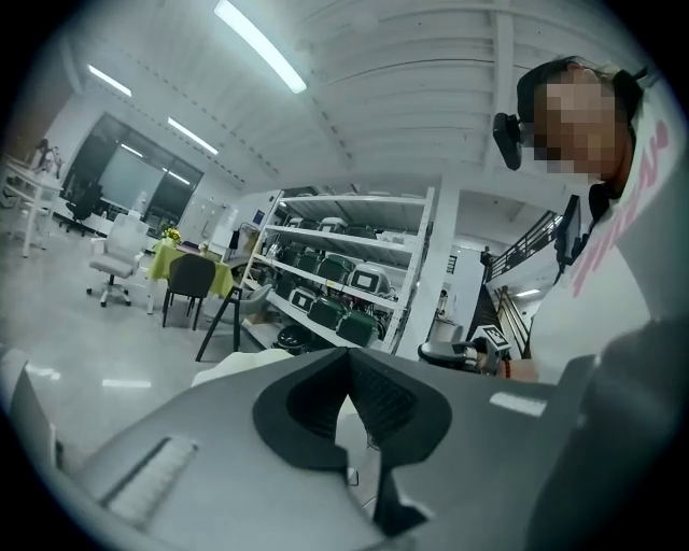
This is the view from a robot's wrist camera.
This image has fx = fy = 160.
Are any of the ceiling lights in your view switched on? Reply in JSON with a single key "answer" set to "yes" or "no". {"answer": "yes"}
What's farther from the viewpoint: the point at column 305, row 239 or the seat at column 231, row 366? the point at column 305, row 239
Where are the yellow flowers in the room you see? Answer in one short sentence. The yellow flowers are on the table with the yellow-green cloth.
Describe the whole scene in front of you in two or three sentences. This is a bright indoor workspace with a pale shiny floor, a white ceiling and long strip lights. A white shelving unit holding dark green and white cases stands in the middle, with chairs and a cloth-covered table to its left. On the right, a person in a light top with pink markings is wearing a dark device on their head, and a grey and black gripper fills the bottom of the view.
